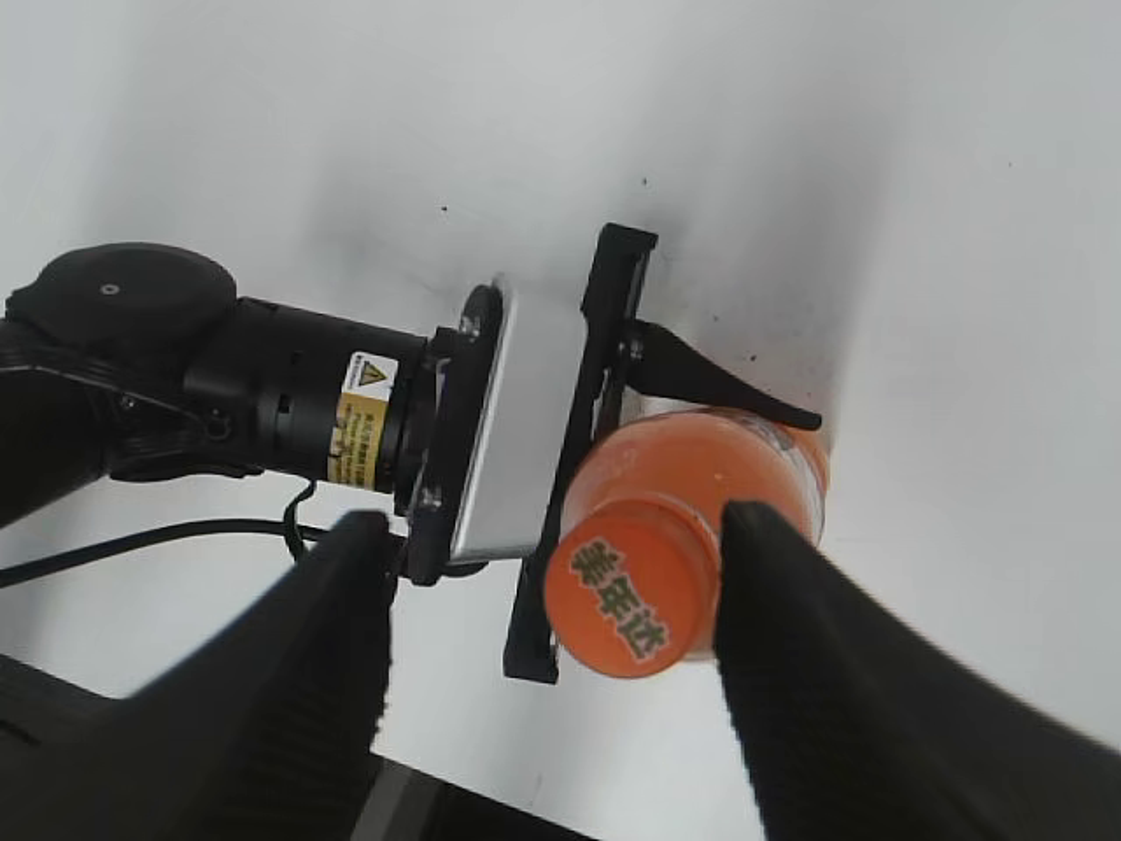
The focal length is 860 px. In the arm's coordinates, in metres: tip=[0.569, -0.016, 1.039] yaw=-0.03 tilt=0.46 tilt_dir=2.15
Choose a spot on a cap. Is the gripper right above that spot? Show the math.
Cap: pixel (631, 593)
Going straight down, the gripper lands at: (604, 521)
Error right in the picture ≈ 0.005 m
Error up in the picture ≈ -0.012 m
Picture right, in the arm's axes = (cos(yaw), sin(yaw)) = (cos(-0.03), sin(-0.03)) = (1.000, -0.030)
Picture up, in the arm's axes = (-sin(yaw), cos(yaw)) = (0.030, 1.000)
Move = error right × picture right + error up × picture up = 0.005 × (1.000, -0.030) + (-0.012) × (0.030, 1.000) = (0.005, -0.012) m
Goal = tip + move = (0.569, -0.016) + (0.005, -0.012) = (0.574, -0.028) m
Length of the move = √(0.005² + (-0.012)²) = 0.013 m
Lined up (within 0.02 m)? 0.013 < 0.02, so yes
